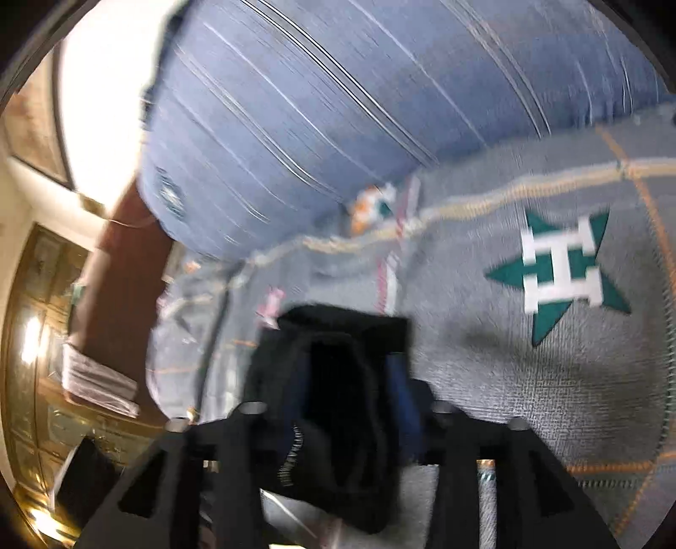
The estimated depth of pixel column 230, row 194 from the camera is 447 mm.
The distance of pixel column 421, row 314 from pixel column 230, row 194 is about 430 mm.
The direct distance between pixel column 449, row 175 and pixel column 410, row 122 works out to 76 mm.
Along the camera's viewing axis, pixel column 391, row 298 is 220 mm out.
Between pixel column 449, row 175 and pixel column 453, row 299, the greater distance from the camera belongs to pixel column 449, row 175.
